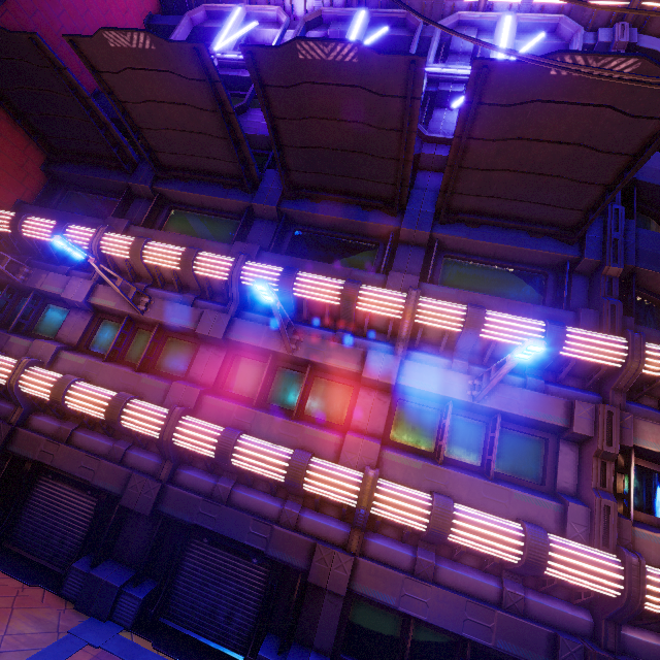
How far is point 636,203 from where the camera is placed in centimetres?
1013

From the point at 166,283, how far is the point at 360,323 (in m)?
6.67

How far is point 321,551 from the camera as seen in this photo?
7.38m

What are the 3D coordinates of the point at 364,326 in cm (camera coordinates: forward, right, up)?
(927, 97, 10)

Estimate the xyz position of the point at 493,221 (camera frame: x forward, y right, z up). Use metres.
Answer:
(9.55, 4.73, 3.15)

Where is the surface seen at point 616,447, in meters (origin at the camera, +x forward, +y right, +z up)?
(7.24, 6.28, -2.57)

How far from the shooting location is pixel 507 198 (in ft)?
29.7

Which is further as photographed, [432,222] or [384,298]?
[432,222]

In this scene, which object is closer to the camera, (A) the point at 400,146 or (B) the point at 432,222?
(A) the point at 400,146

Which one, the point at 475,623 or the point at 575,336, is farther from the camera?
the point at 575,336

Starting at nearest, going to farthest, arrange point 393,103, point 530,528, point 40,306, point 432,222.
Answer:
1. point 530,528
2. point 393,103
3. point 432,222
4. point 40,306

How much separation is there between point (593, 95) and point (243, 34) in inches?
597

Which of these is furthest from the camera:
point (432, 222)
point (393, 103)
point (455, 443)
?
point (432, 222)

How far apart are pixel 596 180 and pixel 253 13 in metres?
15.6

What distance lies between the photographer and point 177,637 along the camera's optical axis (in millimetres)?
7645

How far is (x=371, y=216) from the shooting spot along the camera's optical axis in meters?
10.4

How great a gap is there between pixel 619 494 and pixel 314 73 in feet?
38.7

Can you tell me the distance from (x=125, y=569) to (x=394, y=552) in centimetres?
659

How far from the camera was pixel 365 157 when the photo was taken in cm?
917

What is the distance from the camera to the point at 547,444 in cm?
822

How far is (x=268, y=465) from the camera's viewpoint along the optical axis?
25.4 ft

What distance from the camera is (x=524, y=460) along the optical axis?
27.1ft

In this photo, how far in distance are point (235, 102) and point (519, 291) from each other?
13.6m
